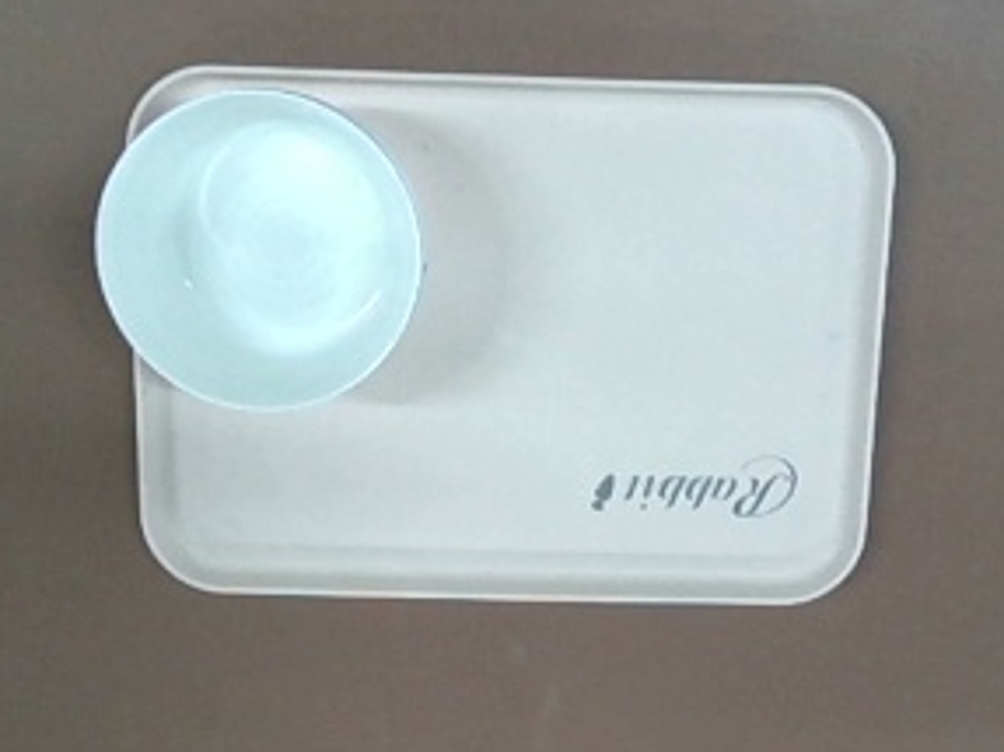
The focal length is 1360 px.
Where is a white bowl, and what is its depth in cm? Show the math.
Location: (253, 222)
Opposite edges: (96, 250), (421, 250)
Apparent size = 421 - 96 = 325 px
True size ≈ 11.8 cm
Distance = focal length · true size / apparent size = 1360 · 11.8 / 325 = 49.4 cm
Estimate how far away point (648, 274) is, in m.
0.56
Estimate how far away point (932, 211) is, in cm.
56.0
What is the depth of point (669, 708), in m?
0.60
